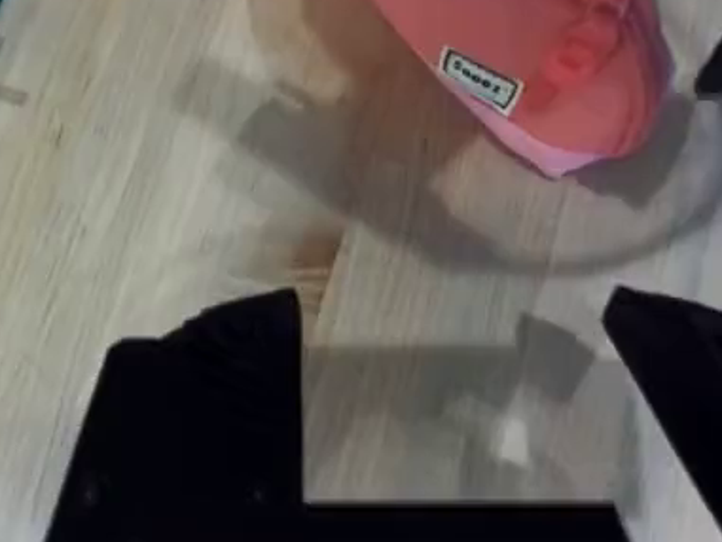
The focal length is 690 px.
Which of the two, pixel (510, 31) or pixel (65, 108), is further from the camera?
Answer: pixel (65, 108)
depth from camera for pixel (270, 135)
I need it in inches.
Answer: 12.8
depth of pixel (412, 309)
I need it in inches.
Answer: 12.3
